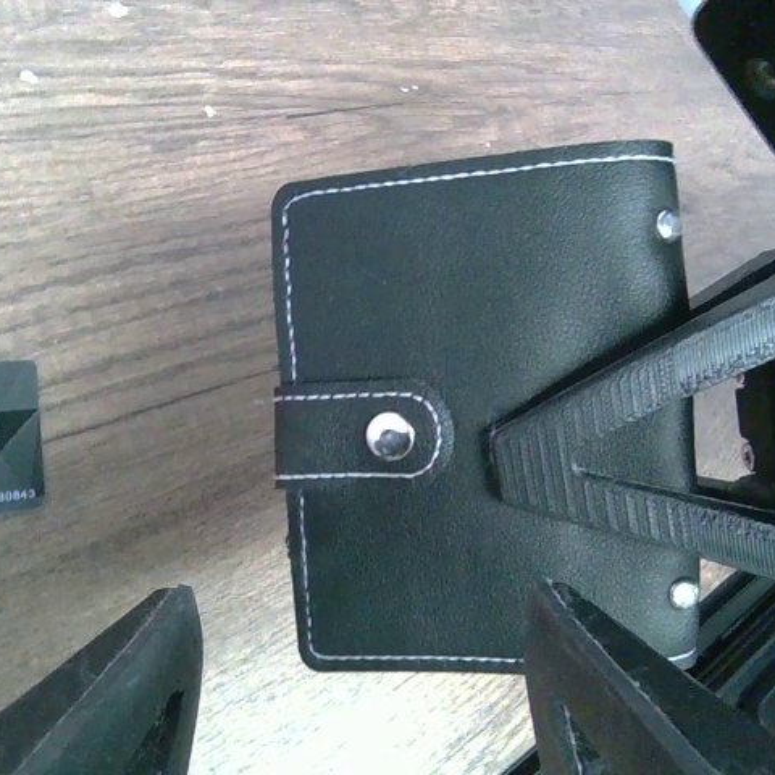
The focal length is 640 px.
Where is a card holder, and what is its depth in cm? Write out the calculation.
Position in the image: (444, 291)
Endpoints: (473, 160), (492, 670)
Span in the image = sqrt((492 - 473)**2 + (670 - 160)**2) = 510 px
True span ~ 10.2 cm
Depth = focal length * true span / span in the image = 640 * 10.2 / 510 = 12.8 cm
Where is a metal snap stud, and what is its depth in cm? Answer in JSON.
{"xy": [391, 435], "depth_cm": 12.6}
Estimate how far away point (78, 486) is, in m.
0.214
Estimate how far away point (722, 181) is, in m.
0.452
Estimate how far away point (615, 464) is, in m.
0.119
